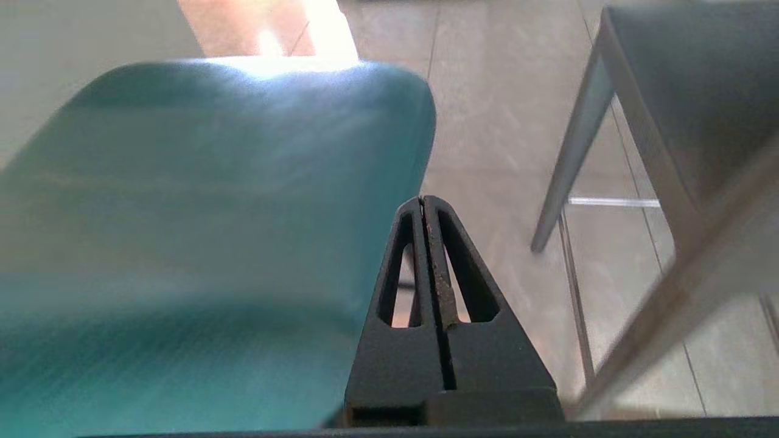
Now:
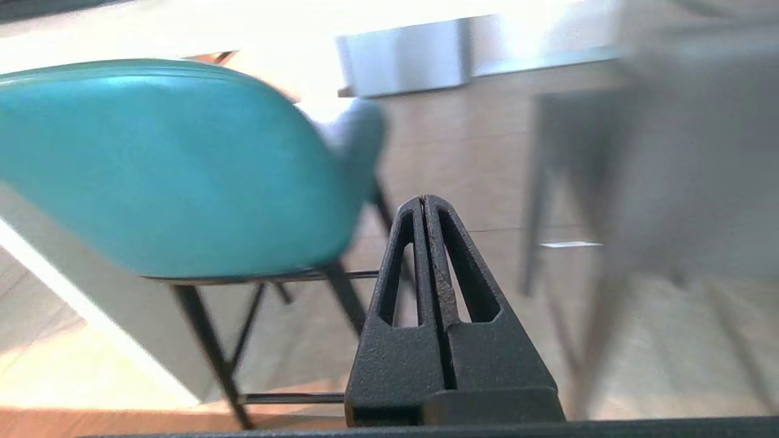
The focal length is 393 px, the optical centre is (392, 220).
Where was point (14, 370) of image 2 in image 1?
out of view
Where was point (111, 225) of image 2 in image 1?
out of view
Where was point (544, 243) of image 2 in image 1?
[563, 193]
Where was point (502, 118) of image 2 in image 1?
[530, 37]
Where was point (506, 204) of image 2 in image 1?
[524, 142]
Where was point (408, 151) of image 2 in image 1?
[417, 67]
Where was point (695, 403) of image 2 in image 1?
[710, 390]
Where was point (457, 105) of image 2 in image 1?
[480, 15]
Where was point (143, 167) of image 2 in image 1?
out of view
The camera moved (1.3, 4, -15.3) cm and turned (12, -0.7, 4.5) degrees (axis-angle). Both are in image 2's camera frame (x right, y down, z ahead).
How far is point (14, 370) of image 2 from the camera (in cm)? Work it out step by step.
Same point in image 1: out of view, so can't triangulate
Depth ≈ 118.7 cm
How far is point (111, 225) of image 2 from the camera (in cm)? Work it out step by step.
Same point in image 1: out of view, so can't triangulate
Depth ≈ 44.6 cm
